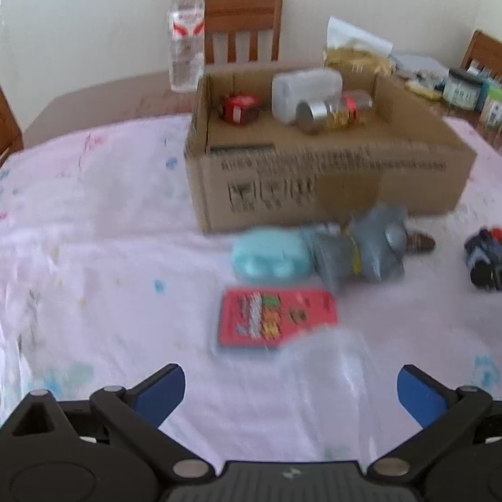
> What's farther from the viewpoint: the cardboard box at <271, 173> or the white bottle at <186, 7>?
white bottle
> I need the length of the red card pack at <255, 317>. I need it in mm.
78
